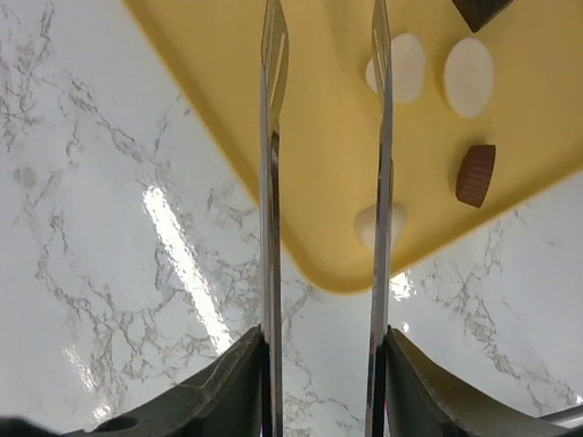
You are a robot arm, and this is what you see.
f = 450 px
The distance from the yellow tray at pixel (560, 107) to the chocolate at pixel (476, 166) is 0.066 metres.
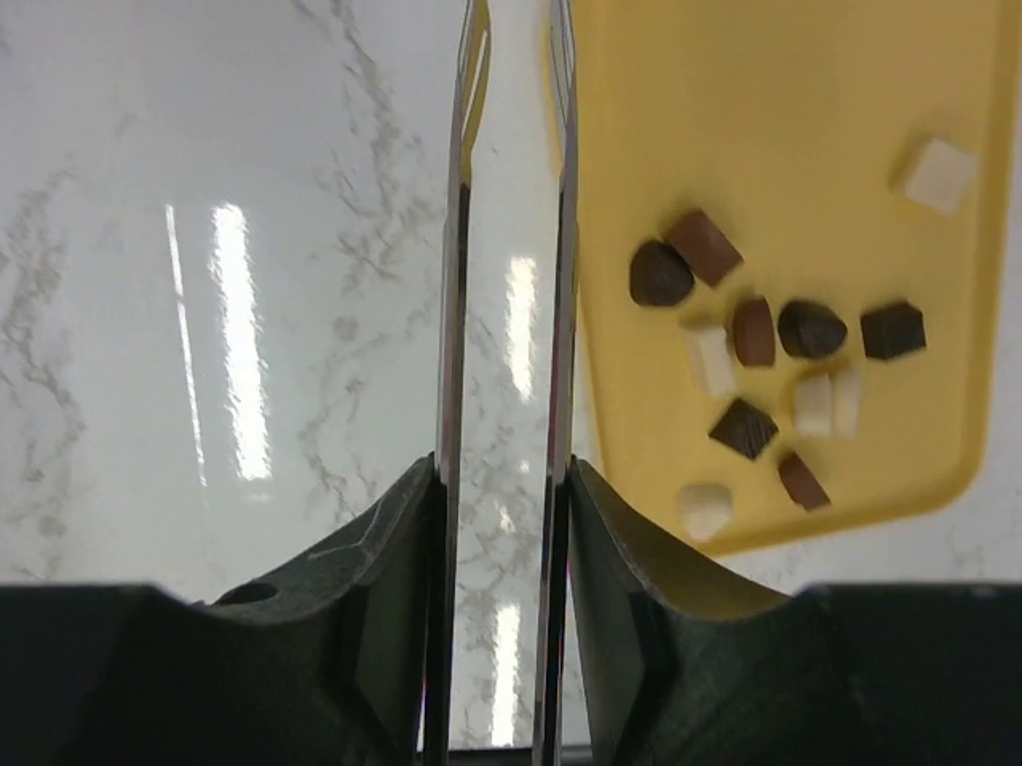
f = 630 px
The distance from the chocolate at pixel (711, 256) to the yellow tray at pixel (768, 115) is 0.072 metres.
